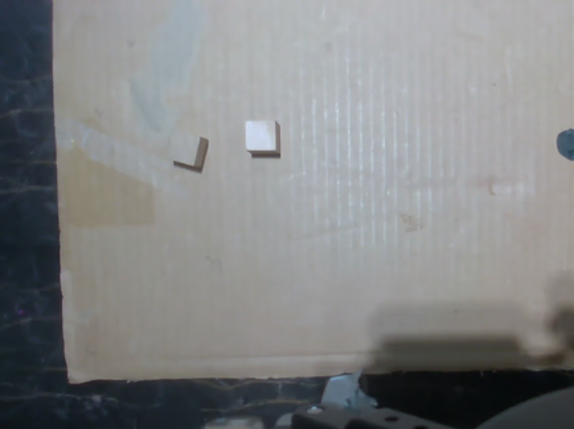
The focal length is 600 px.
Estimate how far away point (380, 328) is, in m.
0.416
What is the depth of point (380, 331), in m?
0.416
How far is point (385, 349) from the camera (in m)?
0.417
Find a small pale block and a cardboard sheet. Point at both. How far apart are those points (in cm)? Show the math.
Small pale block: at (262, 130), depth ≈ 39.3 cm
Cardboard sheet: at (414, 246), depth ≈ 41.4 cm
Gap in the image plane ≈ 12.7 cm
Depth gap = 41.4 − 39.3 = 2.1 cm
Total distance = √(gap in the image plane² + depth gap²) = √(12.7² + 2.1²) = 12.9 cm
